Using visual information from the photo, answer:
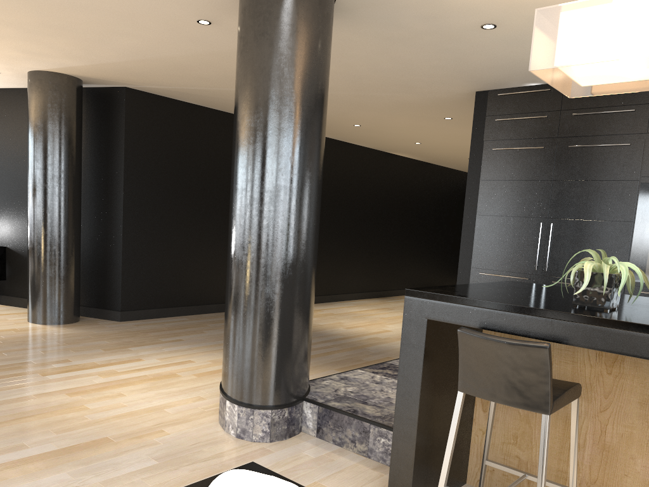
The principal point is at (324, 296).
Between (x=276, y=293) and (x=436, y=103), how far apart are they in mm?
3916

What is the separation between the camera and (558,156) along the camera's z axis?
16.5ft

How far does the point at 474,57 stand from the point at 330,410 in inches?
120

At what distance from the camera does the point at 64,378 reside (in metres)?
4.36

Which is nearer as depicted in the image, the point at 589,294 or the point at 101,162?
the point at 589,294

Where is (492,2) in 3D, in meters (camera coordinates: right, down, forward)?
(1.02, -1.79, 3.40)

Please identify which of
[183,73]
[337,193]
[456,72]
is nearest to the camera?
[456,72]

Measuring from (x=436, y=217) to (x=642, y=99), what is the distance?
747 cm

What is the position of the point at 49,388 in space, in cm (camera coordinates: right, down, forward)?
(-202, 67, 411)

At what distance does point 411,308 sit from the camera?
8.23 feet

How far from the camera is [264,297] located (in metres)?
3.28

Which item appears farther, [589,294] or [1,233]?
[1,233]

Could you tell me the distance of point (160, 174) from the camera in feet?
22.6

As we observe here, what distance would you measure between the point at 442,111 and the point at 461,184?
250 inches

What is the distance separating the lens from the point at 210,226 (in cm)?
757

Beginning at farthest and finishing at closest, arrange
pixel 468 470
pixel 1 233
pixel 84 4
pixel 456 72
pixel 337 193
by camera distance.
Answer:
pixel 337 193, pixel 1 233, pixel 456 72, pixel 84 4, pixel 468 470

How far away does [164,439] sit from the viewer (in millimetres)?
3331

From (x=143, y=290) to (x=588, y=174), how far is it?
508 cm

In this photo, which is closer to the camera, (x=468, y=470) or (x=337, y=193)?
(x=468, y=470)

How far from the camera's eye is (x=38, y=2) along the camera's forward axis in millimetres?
3945

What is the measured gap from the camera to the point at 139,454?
3100 millimetres

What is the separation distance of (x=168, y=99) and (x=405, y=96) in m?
2.92

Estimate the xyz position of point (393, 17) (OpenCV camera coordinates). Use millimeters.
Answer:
(466, -1878, 3758)
